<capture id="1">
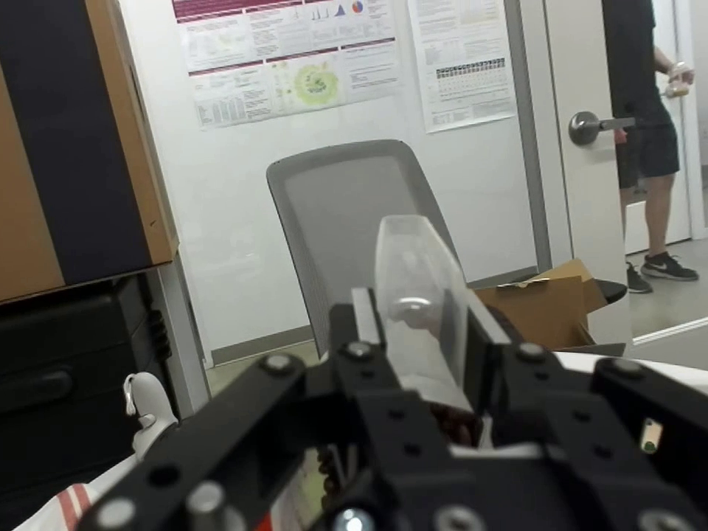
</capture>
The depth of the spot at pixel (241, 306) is 264 centimeters.
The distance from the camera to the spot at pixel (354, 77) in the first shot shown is 251 centimeters.
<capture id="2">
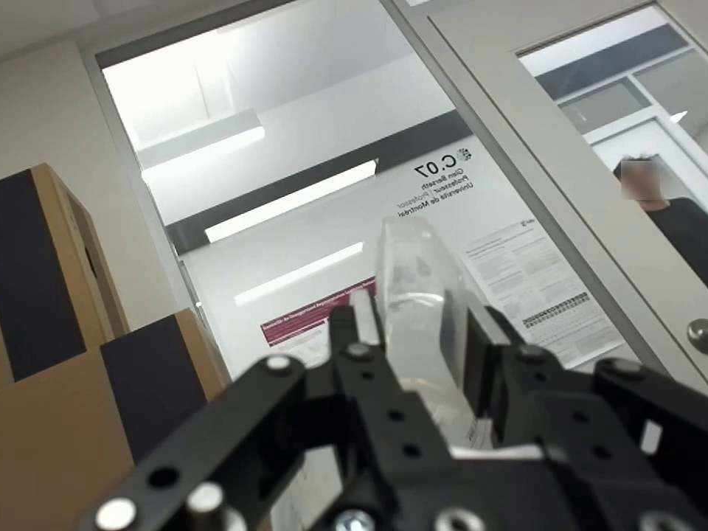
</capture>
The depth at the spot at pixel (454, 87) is 186 centimeters.
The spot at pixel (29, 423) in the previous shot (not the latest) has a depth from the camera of 83 centimeters.
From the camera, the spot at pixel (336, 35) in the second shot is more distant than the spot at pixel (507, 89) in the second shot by 54 centimeters.
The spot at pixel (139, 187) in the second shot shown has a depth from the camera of 174 centimeters.
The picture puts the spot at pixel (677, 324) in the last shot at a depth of 140 centimeters.
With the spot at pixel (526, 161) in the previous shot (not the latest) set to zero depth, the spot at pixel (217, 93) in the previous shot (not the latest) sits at 88 centimeters.
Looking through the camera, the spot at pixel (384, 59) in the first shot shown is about 254 centimeters away.
